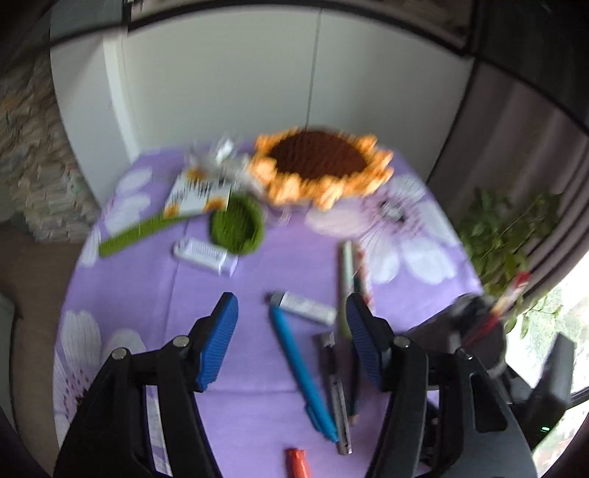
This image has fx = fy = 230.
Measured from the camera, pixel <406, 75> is 46.9 cm away.
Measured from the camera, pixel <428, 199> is 34.6 cm away.
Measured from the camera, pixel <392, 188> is 35.2 cm away.
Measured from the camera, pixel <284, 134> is 32.9 cm away.
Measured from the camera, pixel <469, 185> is 62.6 cm away.
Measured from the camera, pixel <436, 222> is 31.2 cm away.
